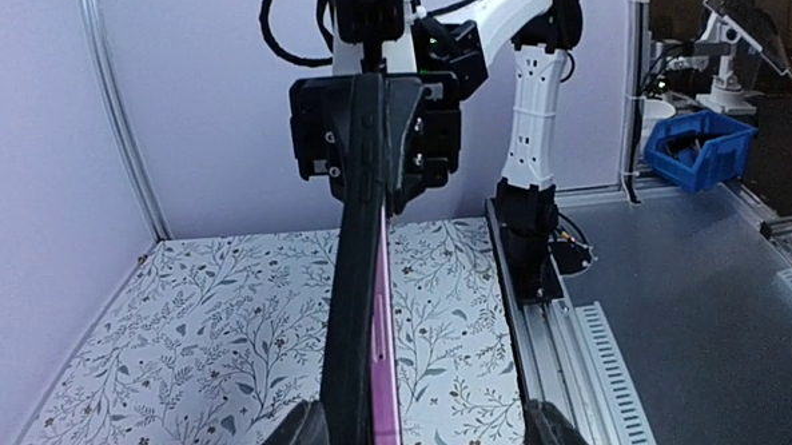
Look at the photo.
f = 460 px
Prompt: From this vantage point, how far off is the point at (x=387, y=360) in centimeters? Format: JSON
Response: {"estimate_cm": 11.3}

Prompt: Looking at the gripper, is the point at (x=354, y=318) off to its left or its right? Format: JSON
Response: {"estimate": "left"}

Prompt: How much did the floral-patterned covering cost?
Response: Can't tell from the photo.

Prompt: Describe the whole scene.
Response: A black and white robot arm reaches over a work surface covered with a floral leaf pattern, with a thin pink or purple item at its black gripper. Pale walls with metal framing stand behind it. To the right are a metal rail, a dark grey surface and some equipment in the background.

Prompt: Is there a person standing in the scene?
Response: No, there is no person in view.

